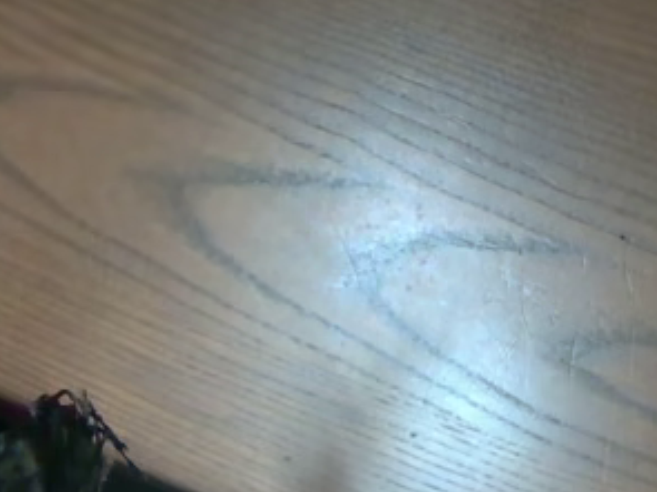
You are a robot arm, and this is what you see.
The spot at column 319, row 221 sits 32 cm from the camera.
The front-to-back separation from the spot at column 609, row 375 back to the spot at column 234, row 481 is 9 cm.
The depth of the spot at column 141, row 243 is 36 cm.
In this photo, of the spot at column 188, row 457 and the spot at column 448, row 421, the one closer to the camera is the spot at column 448, row 421.
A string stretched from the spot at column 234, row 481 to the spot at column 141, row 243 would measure 13 cm.
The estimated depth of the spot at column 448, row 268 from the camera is 31 cm.
